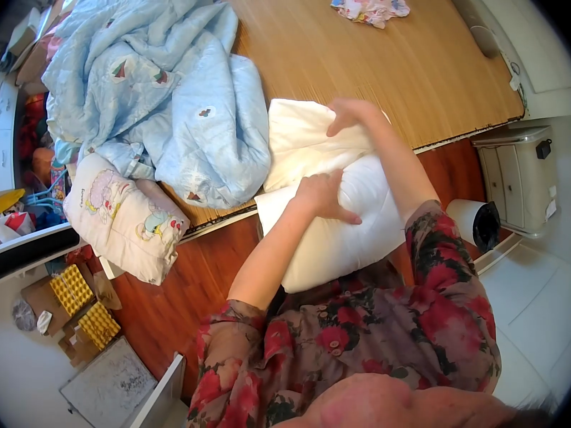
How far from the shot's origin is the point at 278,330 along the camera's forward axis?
28.4 centimetres

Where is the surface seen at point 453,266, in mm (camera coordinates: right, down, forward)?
(217, 64, 214)

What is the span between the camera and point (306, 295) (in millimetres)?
451

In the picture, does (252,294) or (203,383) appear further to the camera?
(252,294)

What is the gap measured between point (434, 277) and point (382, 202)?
0.207 meters

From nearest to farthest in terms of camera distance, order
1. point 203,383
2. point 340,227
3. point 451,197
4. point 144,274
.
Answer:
point 203,383, point 340,227, point 144,274, point 451,197

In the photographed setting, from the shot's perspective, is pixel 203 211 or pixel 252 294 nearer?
pixel 252 294

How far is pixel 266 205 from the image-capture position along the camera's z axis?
18.13 inches

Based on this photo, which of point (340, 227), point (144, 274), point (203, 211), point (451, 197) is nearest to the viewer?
point (340, 227)

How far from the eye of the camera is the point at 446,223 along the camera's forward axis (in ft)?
0.844

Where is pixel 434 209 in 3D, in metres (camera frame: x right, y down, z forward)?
(0.233, -0.009, 0.286)

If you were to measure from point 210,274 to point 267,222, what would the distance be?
2.601 feet

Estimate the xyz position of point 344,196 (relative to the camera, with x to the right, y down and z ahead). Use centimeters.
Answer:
(11.8, -3.5, 42.5)

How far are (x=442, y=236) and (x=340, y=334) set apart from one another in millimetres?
192

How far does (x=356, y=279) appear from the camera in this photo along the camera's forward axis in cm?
46.3

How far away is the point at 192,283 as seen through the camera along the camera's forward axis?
1.128 m

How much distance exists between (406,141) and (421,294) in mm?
472

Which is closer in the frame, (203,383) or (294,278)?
(203,383)

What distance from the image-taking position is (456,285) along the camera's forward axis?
0.190 metres

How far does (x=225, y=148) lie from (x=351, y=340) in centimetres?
40.5

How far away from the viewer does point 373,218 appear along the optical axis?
16.09 inches

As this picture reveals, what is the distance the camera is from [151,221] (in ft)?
1.554

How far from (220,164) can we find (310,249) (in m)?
0.251
